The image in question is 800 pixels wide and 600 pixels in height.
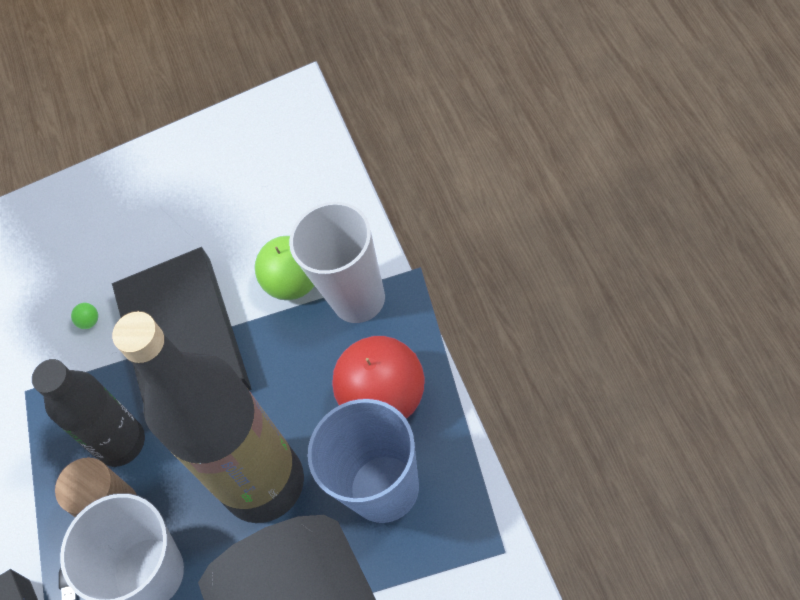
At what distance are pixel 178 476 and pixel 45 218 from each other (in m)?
0.340

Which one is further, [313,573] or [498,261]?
[498,261]

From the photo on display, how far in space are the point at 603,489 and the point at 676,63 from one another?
2.616ft

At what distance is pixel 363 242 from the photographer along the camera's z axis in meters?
1.085

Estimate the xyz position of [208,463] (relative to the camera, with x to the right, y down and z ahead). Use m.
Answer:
(-0.146, 0.124, 0.920)

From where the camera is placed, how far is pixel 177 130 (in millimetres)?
1275

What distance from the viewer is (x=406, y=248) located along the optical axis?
6.762 feet

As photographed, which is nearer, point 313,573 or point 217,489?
point 313,573

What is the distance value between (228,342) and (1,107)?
4.880 ft

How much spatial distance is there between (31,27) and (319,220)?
1.644 metres

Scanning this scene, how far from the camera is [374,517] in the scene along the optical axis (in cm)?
100.5

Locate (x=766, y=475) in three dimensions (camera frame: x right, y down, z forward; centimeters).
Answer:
(53.5, 25.6, 176.5)

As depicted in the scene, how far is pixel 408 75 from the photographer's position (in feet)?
7.332

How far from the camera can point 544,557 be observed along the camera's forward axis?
177.0 centimetres

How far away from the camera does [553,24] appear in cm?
222.7

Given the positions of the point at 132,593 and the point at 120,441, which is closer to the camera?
the point at 132,593

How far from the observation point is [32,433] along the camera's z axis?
113.4 centimetres

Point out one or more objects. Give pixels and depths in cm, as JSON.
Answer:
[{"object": "cup", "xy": [121, 552], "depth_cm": 105.2}]
